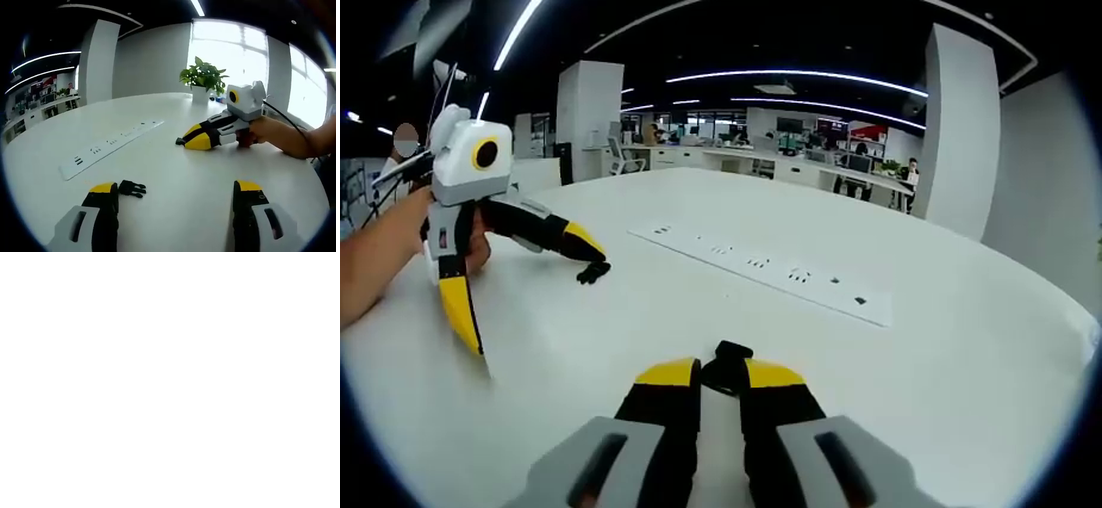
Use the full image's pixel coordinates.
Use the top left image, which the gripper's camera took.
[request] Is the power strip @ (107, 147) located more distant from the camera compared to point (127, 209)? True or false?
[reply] true
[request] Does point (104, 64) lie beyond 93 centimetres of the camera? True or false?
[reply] true
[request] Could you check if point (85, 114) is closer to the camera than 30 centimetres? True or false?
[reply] false
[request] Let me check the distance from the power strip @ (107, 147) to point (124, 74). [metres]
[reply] around 3.17 metres
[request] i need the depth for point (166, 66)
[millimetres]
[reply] around 2135 millimetres
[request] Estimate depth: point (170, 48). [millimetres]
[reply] around 1939 millimetres
